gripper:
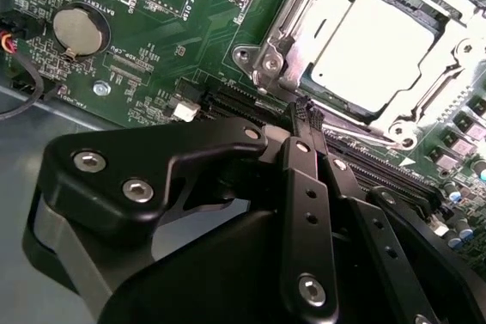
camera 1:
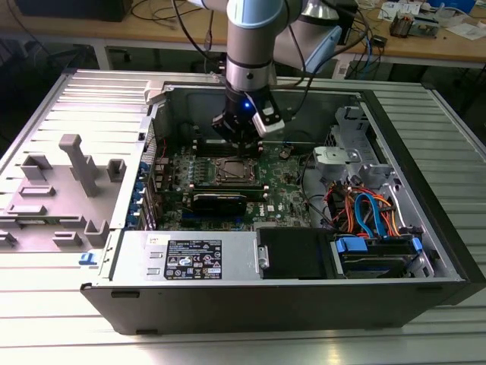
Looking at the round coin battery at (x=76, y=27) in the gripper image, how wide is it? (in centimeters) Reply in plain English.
2.3cm wide.

